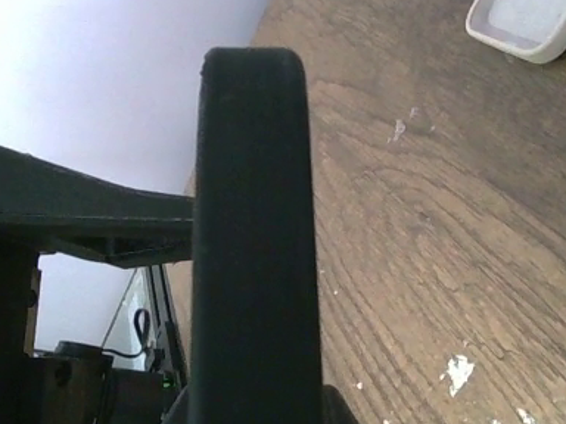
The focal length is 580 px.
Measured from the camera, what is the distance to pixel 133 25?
0.687m

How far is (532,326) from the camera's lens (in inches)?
10.01

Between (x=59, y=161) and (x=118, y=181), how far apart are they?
82mm

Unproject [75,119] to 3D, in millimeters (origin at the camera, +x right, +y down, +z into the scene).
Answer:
(-265, -118, 726)

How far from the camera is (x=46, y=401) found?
16.2 centimetres

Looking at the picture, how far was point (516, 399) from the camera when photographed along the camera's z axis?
9.92 inches

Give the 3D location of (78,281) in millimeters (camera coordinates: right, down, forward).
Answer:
(-308, 106, 857)

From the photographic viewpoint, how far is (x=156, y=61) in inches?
28.23

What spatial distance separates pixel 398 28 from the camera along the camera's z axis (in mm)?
408

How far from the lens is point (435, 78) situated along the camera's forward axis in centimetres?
35.9

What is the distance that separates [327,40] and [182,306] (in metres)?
0.331

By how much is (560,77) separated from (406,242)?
0.121 metres

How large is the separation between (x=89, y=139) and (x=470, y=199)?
0.569m

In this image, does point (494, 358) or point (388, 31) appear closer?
point (494, 358)

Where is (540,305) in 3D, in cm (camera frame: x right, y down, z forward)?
(11.3, 4.1, 25.4)

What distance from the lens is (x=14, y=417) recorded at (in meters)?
0.158

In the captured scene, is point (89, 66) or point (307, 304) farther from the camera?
point (89, 66)

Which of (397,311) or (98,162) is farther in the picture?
(98,162)

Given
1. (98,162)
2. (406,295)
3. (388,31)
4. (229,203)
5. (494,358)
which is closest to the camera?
(229,203)

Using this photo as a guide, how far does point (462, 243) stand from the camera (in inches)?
11.95

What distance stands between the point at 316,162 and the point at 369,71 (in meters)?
0.083

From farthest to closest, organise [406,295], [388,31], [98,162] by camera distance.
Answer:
[98,162], [388,31], [406,295]

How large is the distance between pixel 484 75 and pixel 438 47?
53 millimetres
